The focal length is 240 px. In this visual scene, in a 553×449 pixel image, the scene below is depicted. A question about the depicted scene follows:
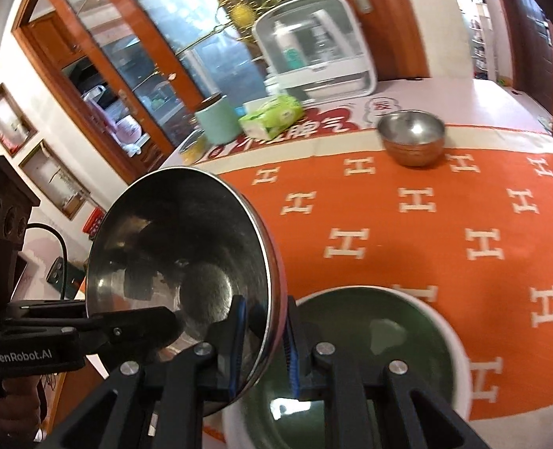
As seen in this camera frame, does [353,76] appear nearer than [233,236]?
No

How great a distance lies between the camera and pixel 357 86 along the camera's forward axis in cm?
51.0

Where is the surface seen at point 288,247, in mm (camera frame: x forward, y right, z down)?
(307, 16, 29)

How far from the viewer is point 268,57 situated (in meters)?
0.507

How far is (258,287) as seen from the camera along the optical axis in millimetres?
130

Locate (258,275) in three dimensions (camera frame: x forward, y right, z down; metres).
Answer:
(0.131, -0.010, 0.028)

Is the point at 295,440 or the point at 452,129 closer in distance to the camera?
the point at 295,440

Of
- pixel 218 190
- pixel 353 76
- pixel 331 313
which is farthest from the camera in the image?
pixel 353 76

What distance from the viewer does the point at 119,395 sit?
0.043 metres

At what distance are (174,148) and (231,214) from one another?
3.720 feet

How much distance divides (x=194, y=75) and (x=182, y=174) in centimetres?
84.5

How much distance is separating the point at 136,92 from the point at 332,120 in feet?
3.007

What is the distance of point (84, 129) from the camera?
99.6cm

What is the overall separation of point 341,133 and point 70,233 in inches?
70.23

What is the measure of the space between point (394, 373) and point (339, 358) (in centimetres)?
2.0

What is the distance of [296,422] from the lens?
0.463 ft

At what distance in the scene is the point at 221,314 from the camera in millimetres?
140

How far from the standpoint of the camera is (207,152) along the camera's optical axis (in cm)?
65.7

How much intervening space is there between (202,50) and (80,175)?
136.9cm

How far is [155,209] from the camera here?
5.11 inches

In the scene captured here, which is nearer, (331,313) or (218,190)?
(218,190)

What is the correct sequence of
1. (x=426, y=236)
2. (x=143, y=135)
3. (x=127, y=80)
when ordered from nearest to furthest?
(x=426, y=236), (x=127, y=80), (x=143, y=135)

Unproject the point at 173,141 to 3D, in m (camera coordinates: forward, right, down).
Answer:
(1.067, -0.501, -0.421)
